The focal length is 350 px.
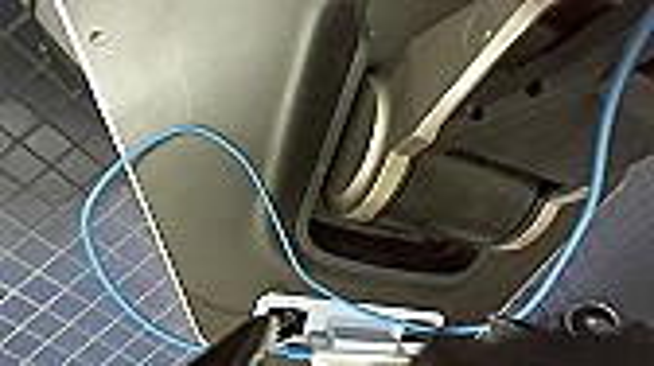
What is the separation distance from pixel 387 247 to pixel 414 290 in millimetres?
56

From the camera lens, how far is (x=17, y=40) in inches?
18.72

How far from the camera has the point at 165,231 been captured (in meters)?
0.284

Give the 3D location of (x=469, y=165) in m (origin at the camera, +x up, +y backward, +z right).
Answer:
(0.020, -0.251, 0.106)

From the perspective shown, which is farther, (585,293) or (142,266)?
(585,293)

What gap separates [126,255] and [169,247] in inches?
15.31

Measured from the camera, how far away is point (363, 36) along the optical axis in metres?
0.260

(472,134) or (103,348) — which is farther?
(103,348)

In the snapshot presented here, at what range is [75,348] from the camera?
63.0 centimetres

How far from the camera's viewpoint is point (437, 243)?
0.406 metres

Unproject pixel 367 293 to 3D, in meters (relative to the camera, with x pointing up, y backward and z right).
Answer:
(-0.104, -0.360, 0.047)

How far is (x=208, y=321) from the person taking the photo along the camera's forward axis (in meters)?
0.315

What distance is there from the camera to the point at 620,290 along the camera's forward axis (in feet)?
3.617

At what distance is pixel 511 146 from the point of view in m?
0.217

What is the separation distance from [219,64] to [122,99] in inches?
2.98

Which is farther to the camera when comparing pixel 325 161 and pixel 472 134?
pixel 325 161

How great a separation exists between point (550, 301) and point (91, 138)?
1.211 m
